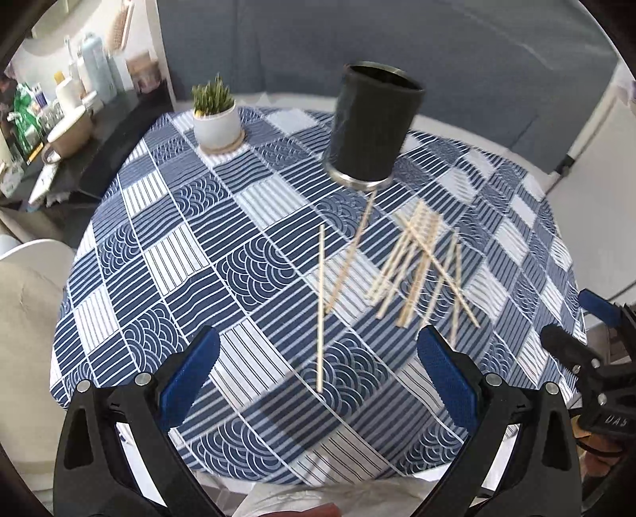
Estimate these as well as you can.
| depth offset the black cylindrical holder @ (x=371, y=125) relative to the spot at (x=306, y=439) | 61 mm |
| the spot at (x=421, y=339) or the blue patterned tablecloth @ (x=166, y=254) in front | the spot at (x=421, y=339) |
| the small potted plant @ (x=214, y=113) vs the spot at (x=303, y=348) depth delta | 62 mm |
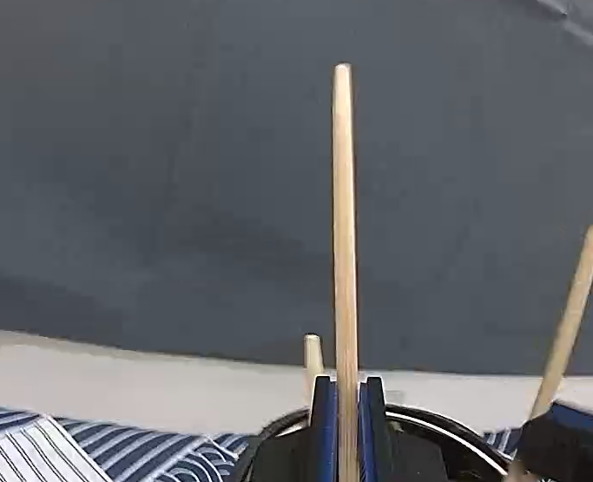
| the spot at (x=28, y=5) or the spot at (x=510, y=435) in front | the spot at (x=28, y=5) |
| the spot at (x=256, y=291) vs the spot at (x=75, y=207) depth delta | 58 mm |
